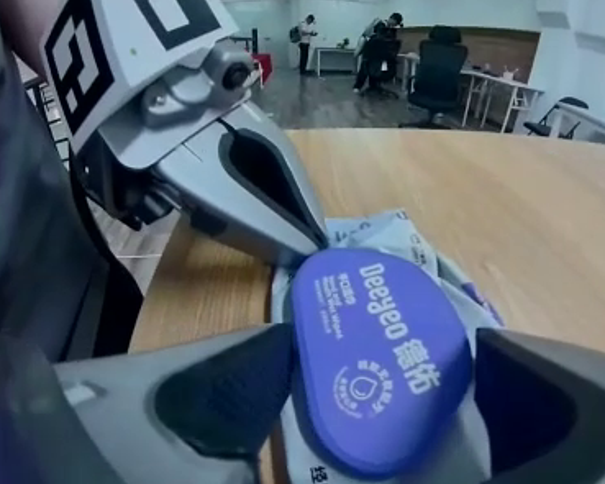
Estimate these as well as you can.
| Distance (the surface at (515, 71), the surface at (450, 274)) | 10.4 ft |
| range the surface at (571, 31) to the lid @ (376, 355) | 10.5 ft |
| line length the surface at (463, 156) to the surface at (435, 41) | 8.3 ft |
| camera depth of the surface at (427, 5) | 9.6 ft |
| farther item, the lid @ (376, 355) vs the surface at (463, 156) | the surface at (463, 156) |
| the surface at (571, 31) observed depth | 2.9 ft |
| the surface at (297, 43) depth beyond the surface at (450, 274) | 15.2 ft |
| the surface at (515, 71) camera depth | 5.2 ft |
